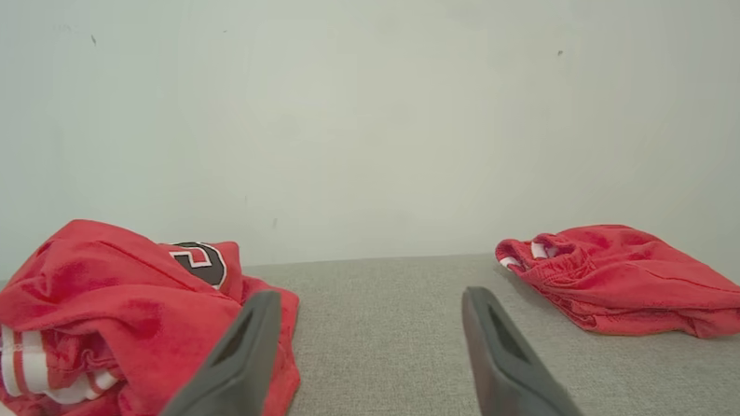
Prompt: Which is farther away in this picture, pixel column 595, row 213 or pixel column 522, row 379?
Response: pixel column 595, row 213

Prompt: Estimate the camera's range to pixel column 672, row 71. I need it in cm.
Response: 59.8 cm

Prompt: Between pixel column 386, row 371 and pixel column 522, row 379, how far is it? I need it in cm.
Response: 22.7 cm

Prompt: Is it pixel column 179, row 408 or pixel column 442, row 128 that's farther from the camera?
Response: pixel column 442, row 128

Prompt: Pixel column 300, row 6 is it farther from camera than pixel column 386, row 371? Return a boolean.
Response: true

